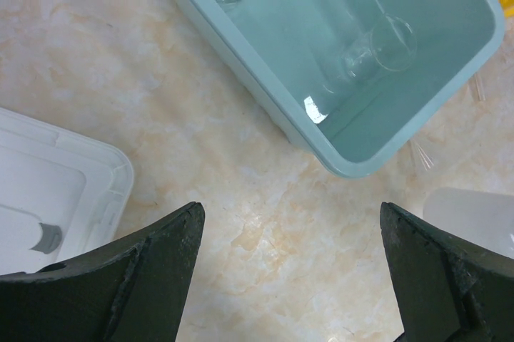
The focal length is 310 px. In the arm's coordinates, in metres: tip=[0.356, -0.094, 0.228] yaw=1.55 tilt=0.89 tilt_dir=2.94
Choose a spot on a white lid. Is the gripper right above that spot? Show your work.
White lid: at (59, 176)
Spot straight below the gripper: (249, 187)
Error right in the image: about -0.190 m
Error up in the image: about 0.013 m
Image right, in the arm's axes = (cos(yaw), sin(yaw)) = (cos(1.55), sin(1.55)) = (0.021, 1.000)
Image up, in the arm's axes = (-sin(yaw), cos(yaw)) = (-1.000, 0.021)
Move = error right * image right + error up * image up = -0.190 * (0.021, 1.000) + 0.013 * (-1.000, 0.021) = (-0.017, -0.190) m
Target = tip + move = (0.356, -0.094) + (-0.017, -0.190) = (0.339, -0.284) m
Length of the move = sqrt((-0.017)^2 + (-0.190)^2) = 0.191 m
Lined up (within 0.02 m)? 0.191 >= 0.02, so no
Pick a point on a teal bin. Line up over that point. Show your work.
Teal bin: at (349, 105)
Spot straight below the gripper: (249, 187)
Error right in the image: about 0.121 m
Error up in the image: about 0.102 m
Image right, in the arm's axes = (cos(yaw), sin(yaw)) = (cos(1.55), sin(1.55)) = (0.021, 1.000)
Image up, in the arm's axes = (-sin(yaw), cos(yaw)) = (-1.000, 0.021)
Move = error right * image right + error up * image up = 0.121 * (0.021, 1.000) + 0.102 * (-1.000, 0.021) = (-0.099, 0.123) m
Target = tip + move = (0.356, -0.094) + (-0.099, 0.123) = (0.257, 0.029) m
Length of the move = sqrt((-0.099)^2 + 0.123^2) = 0.158 m
Lined up before the move (within 0.02 m)? 0.158 >= 0.02, so no
